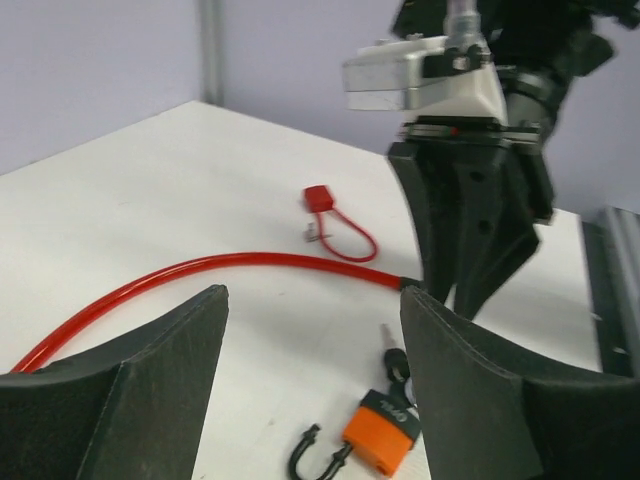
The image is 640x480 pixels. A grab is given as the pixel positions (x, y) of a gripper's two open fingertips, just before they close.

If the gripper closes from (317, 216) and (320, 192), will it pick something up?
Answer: Yes

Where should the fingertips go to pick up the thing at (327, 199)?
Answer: [[286, 203], [339, 194]]

